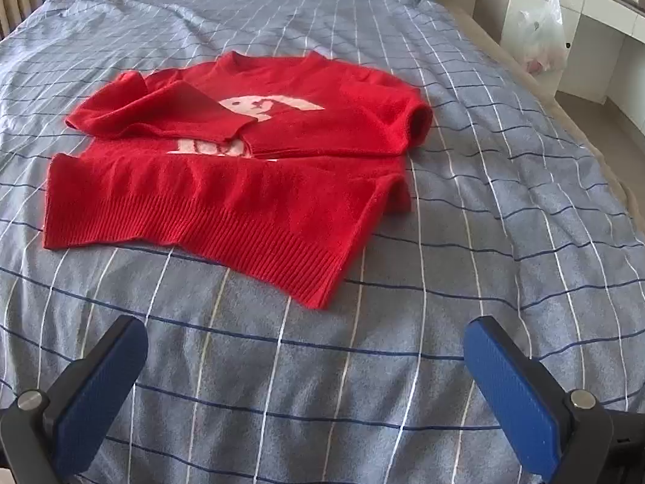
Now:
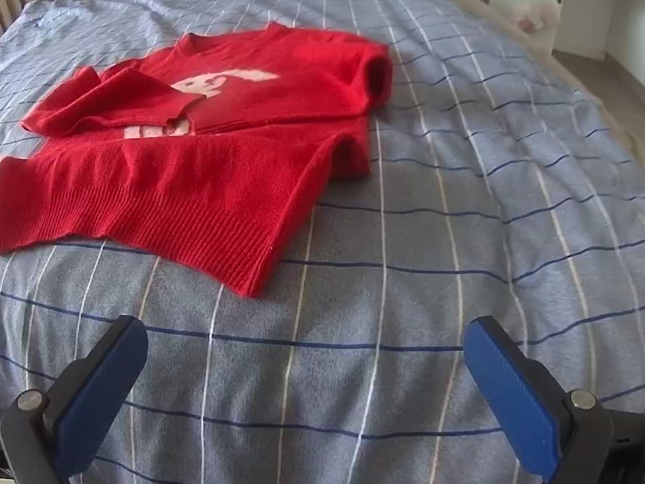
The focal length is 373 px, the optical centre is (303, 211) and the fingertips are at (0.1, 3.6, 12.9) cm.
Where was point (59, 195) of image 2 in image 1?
[120, 199]
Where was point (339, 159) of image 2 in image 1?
[390, 197]
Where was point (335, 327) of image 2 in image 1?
[385, 338]
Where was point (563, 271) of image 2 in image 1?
[562, 303]
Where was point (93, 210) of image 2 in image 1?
[158, 218]
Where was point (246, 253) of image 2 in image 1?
[312, 271]
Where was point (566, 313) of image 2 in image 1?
[563, 337]
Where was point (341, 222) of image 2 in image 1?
[388, 251]
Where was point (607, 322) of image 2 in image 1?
[595, 345]
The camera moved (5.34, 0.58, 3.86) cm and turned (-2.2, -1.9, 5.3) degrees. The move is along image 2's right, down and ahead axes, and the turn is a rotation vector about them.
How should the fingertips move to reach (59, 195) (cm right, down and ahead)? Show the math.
In image 1: (120, 199)
Lens distortion: too large to triangulate
Estimated depth: about 26.3 cm
Right of the camera: about -20.4 cm
Down from the camera: about -1.3 cm
From the fingertips = (right, down, depth) - fingertips = (-20.4, -1.3, 26.3) - (0.1, 3.6, 12.9) = (-20.5, -4.9, 13.4) cm
Between the fingers? no
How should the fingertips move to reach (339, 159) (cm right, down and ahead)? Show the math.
In image 1: (390, 197)
Lens distortion: small
Without the rotation = (390, 197) rotated by (2.2, 1.9, -5.3) degrees = (401, 174)
Shift in x = 401 - 339 = 62 px
Pixels from centre = 401 - 303 = 98 px
Depth = (focal length * move right - pixels from centre * move ahead) / shift = (373 * 5.34 - 98 * 3.86) / 62 = (1991.82 - 378.28) / 62 = 1613.54 / 62 = 26.0 cm
Right of the camera = (x - centre x) * depth / focal length = (339 - 303) * 26.0 / 373 = 2.5 cm
Down from the camera = (y - centre y) * depth / focal length = (159 - 211) * 26.0 / 373 = -3.6 cm
From the fingertips = (right, down, depth) - fingertips = (2.5, -3.6, 26.0) - (0.1, 3.6, 12.9) = (2.4, -7.2, 13.1) cm
Between the fingers? no
